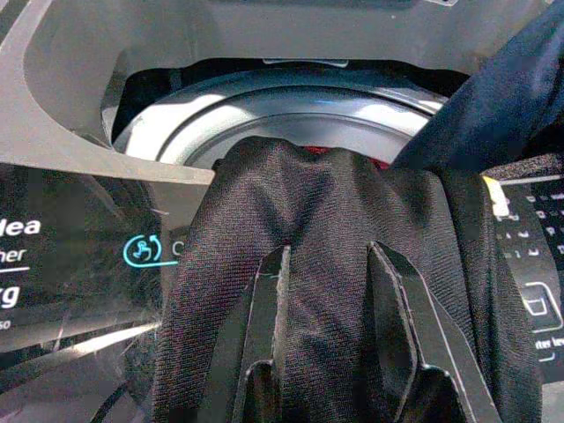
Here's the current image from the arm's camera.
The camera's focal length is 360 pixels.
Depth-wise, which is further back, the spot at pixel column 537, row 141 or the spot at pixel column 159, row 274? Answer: That's the spot at pixel column 537, row 141.
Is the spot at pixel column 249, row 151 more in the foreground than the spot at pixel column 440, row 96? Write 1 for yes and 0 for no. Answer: 1
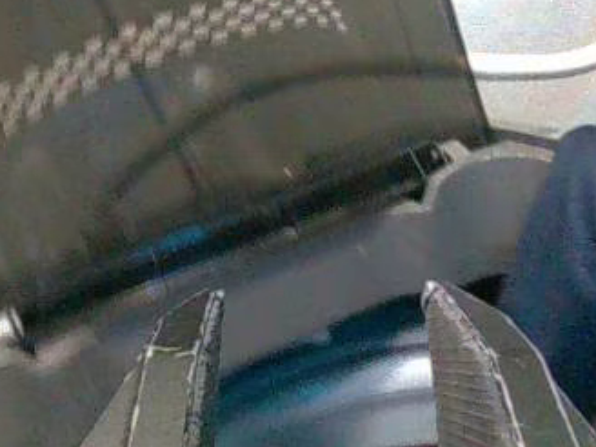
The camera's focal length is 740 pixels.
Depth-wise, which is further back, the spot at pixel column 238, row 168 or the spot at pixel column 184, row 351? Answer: That's the spot at pixel column 238, row 168.
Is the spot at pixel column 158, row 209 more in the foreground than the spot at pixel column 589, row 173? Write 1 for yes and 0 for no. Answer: 0
